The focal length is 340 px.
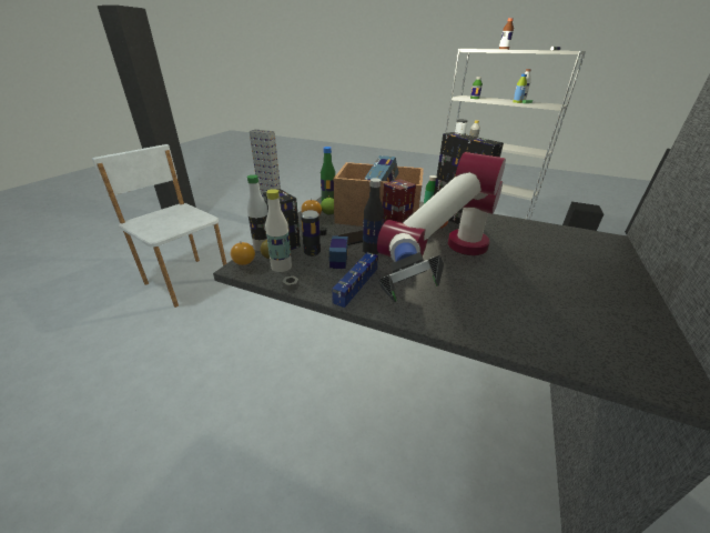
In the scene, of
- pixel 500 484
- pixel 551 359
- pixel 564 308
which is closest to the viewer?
pixel 551 359

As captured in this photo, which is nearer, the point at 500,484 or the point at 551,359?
the point at 551,359

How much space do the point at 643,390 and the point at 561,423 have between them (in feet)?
2.919

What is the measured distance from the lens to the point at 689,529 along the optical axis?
1.163 m

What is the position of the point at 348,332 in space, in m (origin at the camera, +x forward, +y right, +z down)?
(1.939, -0.035, 0.381)

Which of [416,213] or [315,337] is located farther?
[315,337]

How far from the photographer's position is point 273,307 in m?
2.117

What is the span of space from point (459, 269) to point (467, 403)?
0.872 metres

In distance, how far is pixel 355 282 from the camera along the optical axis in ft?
2.815

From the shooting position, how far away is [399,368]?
1.729 metres

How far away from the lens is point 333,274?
96.1cm

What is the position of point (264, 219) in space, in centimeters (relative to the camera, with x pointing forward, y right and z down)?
(101.6, -27.4, -14.3)

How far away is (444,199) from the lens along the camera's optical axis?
2.899 ft

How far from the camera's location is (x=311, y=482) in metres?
1.266

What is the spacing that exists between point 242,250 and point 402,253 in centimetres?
46.4

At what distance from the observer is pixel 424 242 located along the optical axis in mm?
905

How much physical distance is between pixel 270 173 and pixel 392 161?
1.770m
